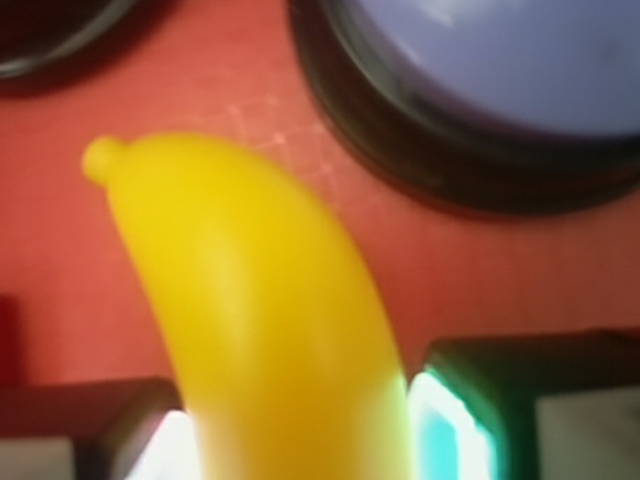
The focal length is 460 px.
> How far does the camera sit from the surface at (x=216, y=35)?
around 9.8 cm
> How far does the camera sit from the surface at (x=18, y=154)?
around 10.0 cm
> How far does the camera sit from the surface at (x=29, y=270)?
around 9.9 cm
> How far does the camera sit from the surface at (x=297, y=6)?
around 8.2 cm
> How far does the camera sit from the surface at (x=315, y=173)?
around 9.5 cm
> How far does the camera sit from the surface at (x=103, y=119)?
around 9.9 cm
